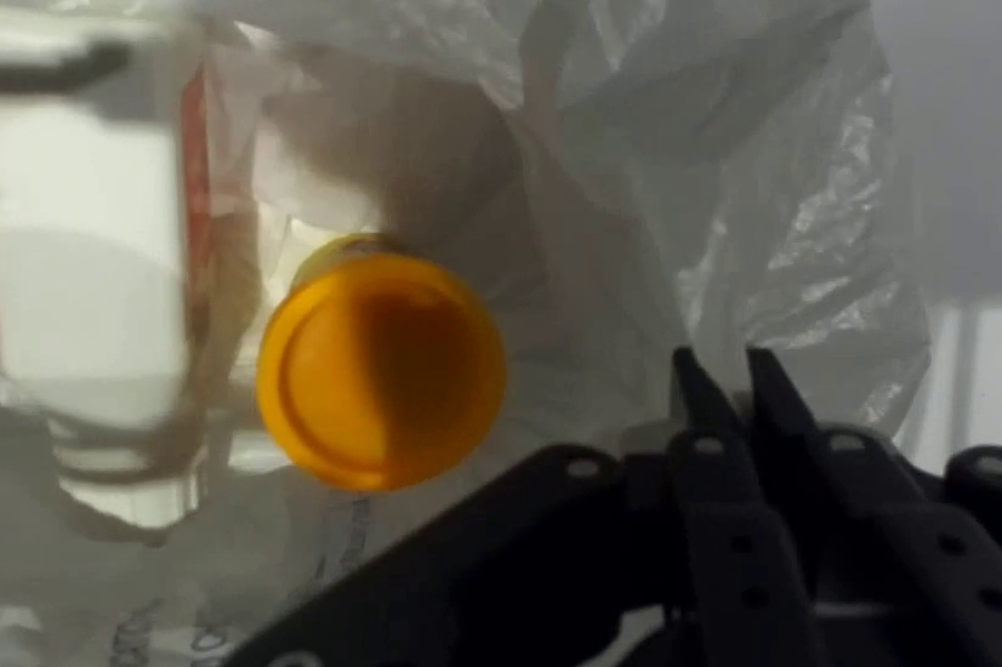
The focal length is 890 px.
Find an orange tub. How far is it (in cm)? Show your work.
Location: (381, 374)
Edges: (274, 311), (485, 435)
Size in the image = √((485 - 274)² + (435 - 311)²) = 245 px
True size ≈ 5.1 cm
Depth = focal length × true size / size in the image = 890 × 5.1 / 245 = 18.5 cm
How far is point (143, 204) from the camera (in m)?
0.163
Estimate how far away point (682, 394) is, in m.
0.149
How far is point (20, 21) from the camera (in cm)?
14.8
